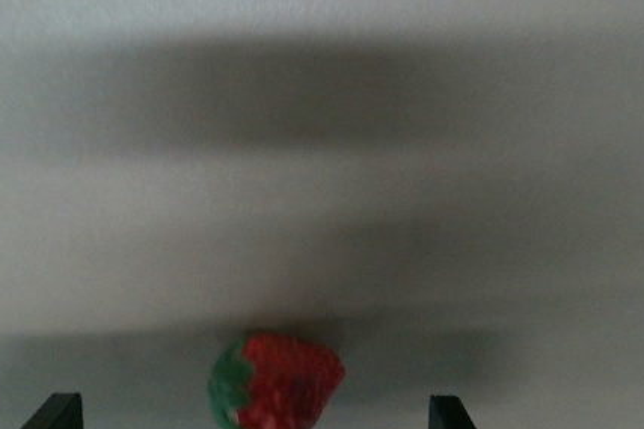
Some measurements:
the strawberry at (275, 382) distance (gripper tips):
1.1 cm
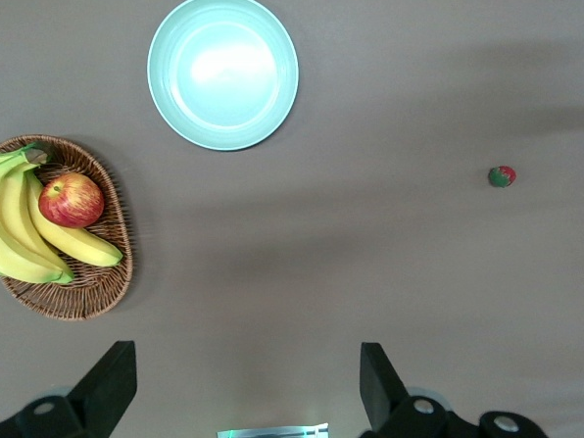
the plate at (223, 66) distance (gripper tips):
43.4 cm
